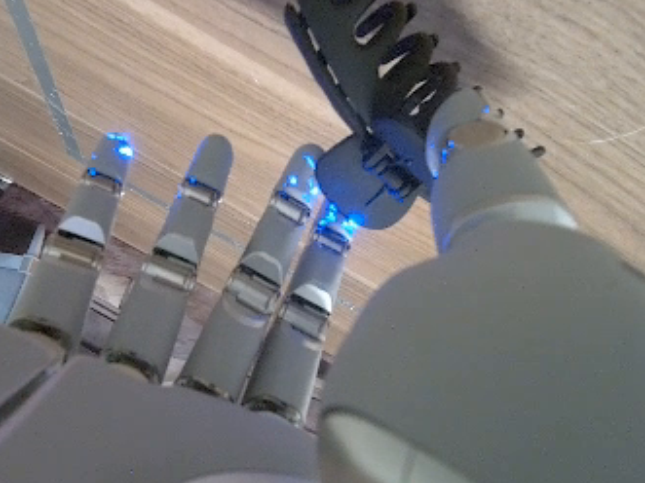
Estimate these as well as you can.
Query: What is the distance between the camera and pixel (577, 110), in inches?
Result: The depth is 8.1 in.
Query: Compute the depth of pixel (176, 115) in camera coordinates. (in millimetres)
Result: The depth is 307 mm.
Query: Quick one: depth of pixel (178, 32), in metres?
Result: 0.239 m.
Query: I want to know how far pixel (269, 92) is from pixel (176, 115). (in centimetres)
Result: It comes to 9.2 cm.
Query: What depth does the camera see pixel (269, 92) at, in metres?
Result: It's roughly 0.254 m from the lens.
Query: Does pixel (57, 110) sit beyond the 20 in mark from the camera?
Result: No
